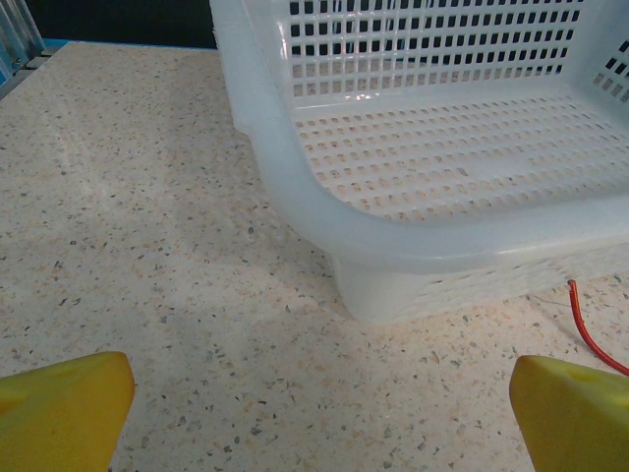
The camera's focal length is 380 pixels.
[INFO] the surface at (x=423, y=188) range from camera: 9.7 inches
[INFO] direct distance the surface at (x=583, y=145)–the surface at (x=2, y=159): 16.5 inches
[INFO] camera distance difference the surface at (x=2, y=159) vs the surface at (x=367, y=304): 3.7 inches
